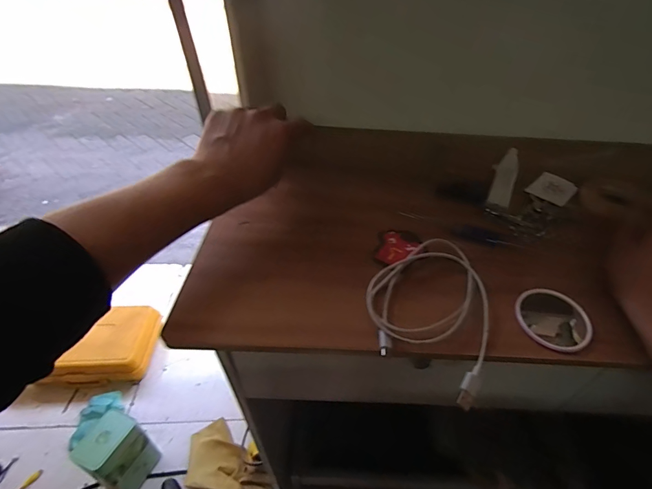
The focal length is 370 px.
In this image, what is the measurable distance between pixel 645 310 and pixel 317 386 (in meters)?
0.333

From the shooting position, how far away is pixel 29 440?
0.997m

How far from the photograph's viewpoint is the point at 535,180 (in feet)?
1.570

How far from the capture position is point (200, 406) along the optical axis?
3.320 ft

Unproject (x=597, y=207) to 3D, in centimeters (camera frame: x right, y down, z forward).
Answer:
(33.0, -4.5, 42.4)

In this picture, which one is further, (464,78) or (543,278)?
(464,78)

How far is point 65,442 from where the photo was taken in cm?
98.5

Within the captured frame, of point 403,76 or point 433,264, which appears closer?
point 433,264

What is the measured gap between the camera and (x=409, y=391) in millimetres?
423

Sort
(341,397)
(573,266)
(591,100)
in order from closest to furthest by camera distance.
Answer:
(573,266), (341,397), (591,100)

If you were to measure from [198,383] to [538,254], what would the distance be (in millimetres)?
967

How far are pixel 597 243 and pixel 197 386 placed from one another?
1.018 m

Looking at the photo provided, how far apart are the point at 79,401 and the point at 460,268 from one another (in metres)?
1.122

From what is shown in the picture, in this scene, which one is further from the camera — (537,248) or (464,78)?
(464,78)

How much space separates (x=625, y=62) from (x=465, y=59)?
0.885ft

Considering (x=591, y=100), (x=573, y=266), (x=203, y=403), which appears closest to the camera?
(x=573, y=266)

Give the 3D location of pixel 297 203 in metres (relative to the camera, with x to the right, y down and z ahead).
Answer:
(-0.029, -0.045, 0.408)

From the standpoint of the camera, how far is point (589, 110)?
2.185ft

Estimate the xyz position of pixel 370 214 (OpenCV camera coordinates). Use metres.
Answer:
(0.053, -0.034, 0.424)

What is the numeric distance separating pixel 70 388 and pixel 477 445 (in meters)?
1.045

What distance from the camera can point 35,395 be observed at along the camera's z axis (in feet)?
3.393

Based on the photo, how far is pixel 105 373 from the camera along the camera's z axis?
1060 millimetres

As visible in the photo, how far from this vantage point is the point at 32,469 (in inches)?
37.34
